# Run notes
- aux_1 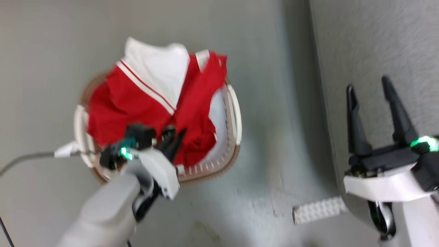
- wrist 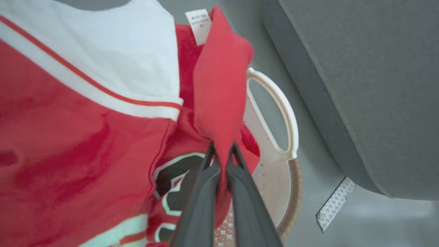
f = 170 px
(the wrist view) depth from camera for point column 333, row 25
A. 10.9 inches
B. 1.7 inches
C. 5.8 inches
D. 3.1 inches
A
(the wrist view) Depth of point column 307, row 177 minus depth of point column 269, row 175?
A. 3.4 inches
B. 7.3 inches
B
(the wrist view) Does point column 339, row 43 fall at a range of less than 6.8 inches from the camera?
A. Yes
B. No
B
